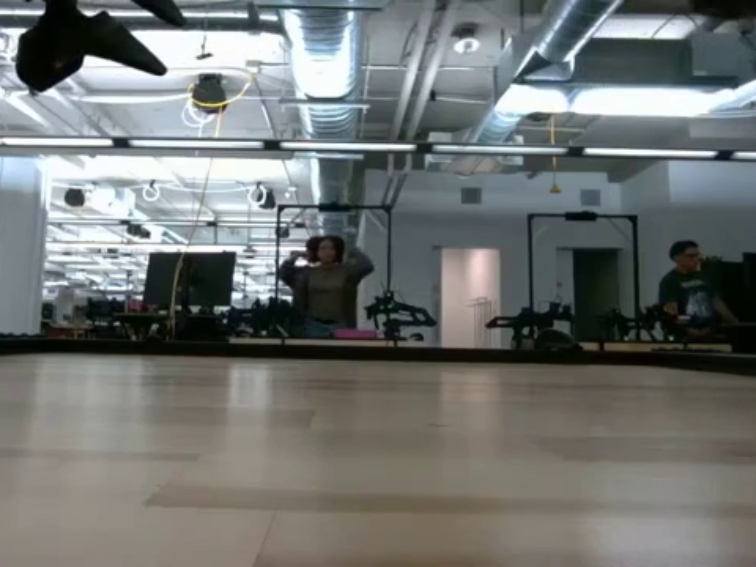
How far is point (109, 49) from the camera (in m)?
0.388
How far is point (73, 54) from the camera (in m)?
0.389
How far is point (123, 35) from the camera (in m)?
0.406
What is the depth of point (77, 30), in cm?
38.4
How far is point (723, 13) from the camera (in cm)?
34.8
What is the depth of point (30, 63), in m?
0.398
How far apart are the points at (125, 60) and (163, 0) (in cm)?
5.6
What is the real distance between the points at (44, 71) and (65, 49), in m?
0.031
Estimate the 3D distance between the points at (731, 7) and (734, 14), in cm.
1.2
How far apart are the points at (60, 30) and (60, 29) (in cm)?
0.1
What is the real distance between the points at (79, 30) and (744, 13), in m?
0.471
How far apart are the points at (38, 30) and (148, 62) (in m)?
0.080
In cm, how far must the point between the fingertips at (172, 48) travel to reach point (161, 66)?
1.9
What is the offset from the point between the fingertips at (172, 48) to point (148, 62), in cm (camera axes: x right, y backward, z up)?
-2.0, -0.5, -0.9
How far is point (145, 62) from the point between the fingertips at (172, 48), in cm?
2.4
